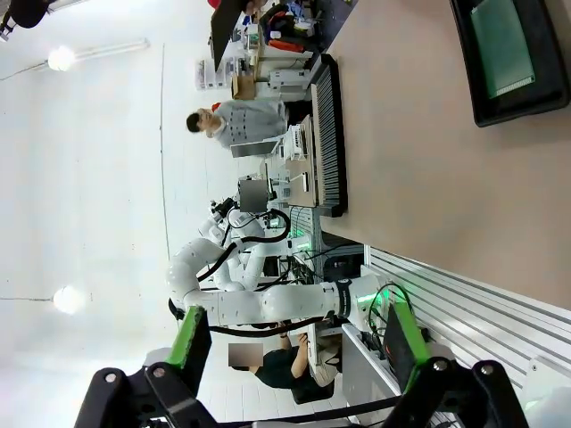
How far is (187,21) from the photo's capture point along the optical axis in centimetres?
497.9

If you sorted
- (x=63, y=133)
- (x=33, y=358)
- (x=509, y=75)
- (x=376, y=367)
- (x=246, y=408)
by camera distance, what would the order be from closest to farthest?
(x=509, y=75), (x=376, y=367), (x=246, y=408), (x=33, y=358), (x=63, y=133)

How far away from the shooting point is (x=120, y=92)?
192.35 inches

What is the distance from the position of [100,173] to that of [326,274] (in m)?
4.687

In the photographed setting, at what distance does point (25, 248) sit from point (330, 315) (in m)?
6.299

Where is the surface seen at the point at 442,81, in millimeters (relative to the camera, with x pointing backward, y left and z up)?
(-402, -228, 205)

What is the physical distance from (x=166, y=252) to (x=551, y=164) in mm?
5787

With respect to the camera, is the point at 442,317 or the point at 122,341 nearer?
the point at 442,317

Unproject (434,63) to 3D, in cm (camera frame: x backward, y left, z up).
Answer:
(-41.3, -22.5, 24.0)

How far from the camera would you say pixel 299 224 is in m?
2.661

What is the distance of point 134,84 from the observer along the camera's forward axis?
16.168 ft

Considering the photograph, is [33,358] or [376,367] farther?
[33,358]

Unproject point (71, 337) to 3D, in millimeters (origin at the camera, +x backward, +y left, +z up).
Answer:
(-4912, 4137, -2231)

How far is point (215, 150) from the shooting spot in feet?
17.945

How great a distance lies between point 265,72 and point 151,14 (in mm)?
2562

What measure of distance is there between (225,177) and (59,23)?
15.517 feet

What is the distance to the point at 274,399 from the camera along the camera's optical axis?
3.411 m

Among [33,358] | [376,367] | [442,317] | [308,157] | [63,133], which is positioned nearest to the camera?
[442,317]

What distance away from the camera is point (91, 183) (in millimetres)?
4954

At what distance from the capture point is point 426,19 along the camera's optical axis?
405mm

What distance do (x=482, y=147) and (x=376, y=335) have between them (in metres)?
0.800

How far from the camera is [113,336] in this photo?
17.100ft
